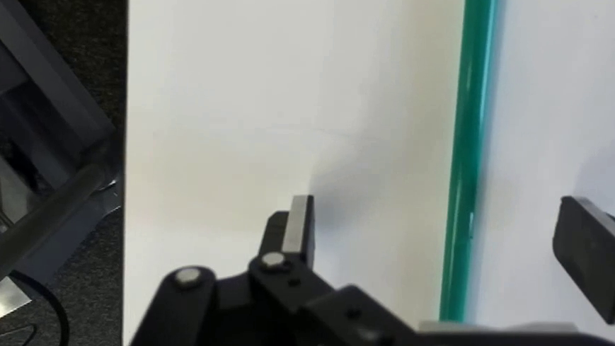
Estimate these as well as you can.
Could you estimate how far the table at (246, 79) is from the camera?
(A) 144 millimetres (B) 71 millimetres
(A)
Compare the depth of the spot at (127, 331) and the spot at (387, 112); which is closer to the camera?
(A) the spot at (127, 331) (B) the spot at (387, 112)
(B)
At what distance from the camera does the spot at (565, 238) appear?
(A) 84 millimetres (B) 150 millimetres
(B)
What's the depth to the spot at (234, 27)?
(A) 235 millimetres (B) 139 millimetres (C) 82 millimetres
(B)
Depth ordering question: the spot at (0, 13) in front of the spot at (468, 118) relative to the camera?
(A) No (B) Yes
(A)
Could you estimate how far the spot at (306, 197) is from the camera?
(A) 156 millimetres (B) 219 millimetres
(A)
